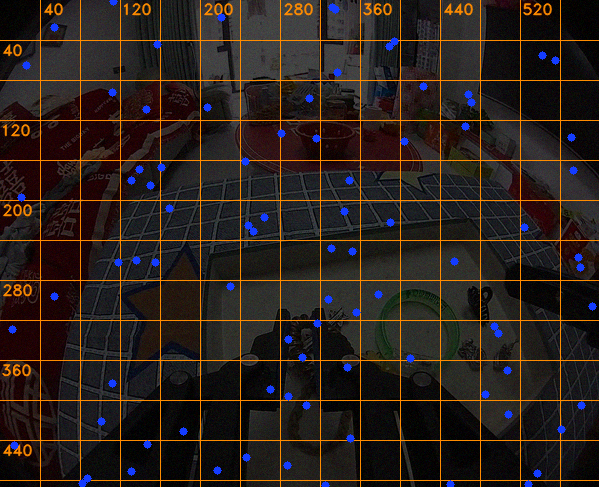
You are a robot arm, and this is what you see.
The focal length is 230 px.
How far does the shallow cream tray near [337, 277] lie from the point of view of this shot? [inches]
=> around 8.2 inches
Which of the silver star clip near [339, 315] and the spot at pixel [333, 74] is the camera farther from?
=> the spot at pixel [333, 74]
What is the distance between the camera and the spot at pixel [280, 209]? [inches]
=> around 11.0 inches
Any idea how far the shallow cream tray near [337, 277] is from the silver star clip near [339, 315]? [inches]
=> around 1.6 inches
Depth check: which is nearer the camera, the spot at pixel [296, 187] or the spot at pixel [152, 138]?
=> the spot at pixel [296, 187]
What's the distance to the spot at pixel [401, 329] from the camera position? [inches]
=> around 6.8 inches
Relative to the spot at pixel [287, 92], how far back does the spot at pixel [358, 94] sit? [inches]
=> around 77.7 inches
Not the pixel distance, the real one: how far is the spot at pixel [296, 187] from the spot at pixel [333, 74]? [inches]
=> around 56.2 inches
